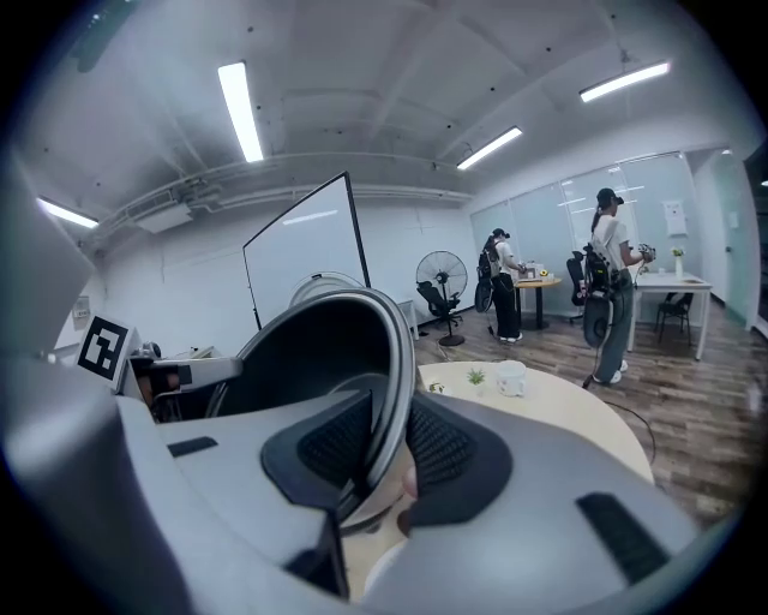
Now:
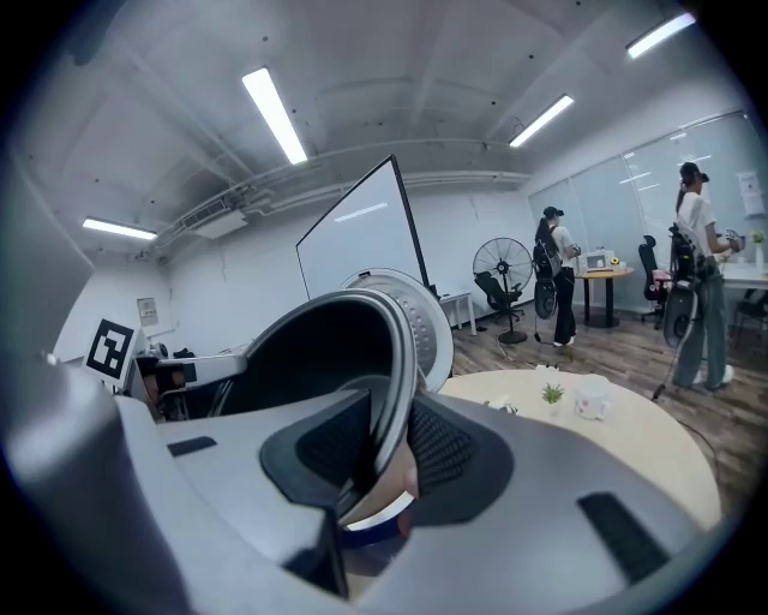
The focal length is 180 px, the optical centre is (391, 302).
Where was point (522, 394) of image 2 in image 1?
[452, 380]
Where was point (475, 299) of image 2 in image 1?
[417, 306]
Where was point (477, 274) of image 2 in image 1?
[419, 283]
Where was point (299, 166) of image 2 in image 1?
[254, 164]
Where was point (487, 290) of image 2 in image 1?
[429, 298]
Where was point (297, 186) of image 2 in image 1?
[248, 185]
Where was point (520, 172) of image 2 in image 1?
[464, 192]
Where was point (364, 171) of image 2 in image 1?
[318, 179]
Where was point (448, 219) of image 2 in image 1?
[394, 231]
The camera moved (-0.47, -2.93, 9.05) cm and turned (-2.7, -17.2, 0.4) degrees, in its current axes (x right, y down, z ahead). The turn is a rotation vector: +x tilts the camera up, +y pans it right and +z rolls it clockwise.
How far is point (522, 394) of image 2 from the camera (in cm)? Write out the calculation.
Match in image 1: (452, 380)
Lens distortion: too large to triangulate
Depth ≈ 48.2 cm
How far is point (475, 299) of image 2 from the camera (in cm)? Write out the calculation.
Match in image 1: (417, 306)
Lens distortion: small
With the camera's turn undone = (417, 306) rotated by (2.7, 17.2, -0.4) degrees = (477, 297)
Shift in x = 477 - 475 = 2 px, too small to triangulate
Depth ≈ 325.4 cm
